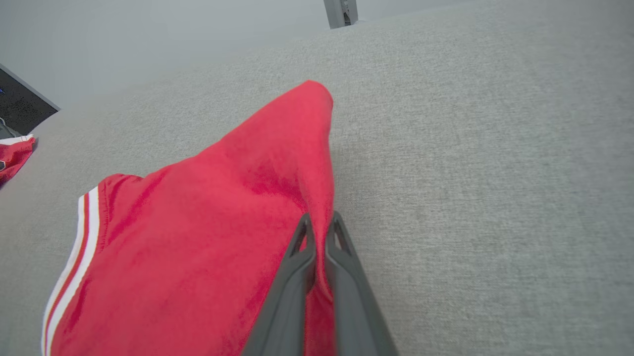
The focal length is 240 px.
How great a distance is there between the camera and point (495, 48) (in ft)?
0.687

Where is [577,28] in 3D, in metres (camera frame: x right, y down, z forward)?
(0.232, -0.133, 0.205)

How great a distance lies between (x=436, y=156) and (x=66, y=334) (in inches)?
9.91

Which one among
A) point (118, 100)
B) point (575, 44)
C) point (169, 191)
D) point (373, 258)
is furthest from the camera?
point (118, 100)

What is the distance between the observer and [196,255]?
0.138 meters

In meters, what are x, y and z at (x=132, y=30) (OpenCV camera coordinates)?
(-0.460, -0.364, 0.593)

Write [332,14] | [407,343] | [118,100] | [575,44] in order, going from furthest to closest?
1. [332,14]
2. [118,100]
3. [575,44]
4. [407,343]

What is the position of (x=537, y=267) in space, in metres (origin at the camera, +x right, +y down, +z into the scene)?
(0.104, 0.043, 0.113)

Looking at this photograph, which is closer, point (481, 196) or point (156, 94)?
point (481, 196)

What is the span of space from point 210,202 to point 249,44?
1.906ft

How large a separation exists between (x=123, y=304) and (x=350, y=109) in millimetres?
199

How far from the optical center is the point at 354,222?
0.147 m

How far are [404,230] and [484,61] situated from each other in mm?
168

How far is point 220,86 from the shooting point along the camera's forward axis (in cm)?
29.2

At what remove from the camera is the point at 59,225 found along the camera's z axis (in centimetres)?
22.5

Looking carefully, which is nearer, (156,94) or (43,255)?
(43,255)

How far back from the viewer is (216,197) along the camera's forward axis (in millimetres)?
152

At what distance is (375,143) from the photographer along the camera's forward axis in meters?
0.176

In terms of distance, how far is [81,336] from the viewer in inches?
5.25

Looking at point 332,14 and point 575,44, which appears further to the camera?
point 332,14

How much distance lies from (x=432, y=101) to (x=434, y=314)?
0.480 ft

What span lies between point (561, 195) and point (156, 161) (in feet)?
1.001

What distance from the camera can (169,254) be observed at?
0.470 feet
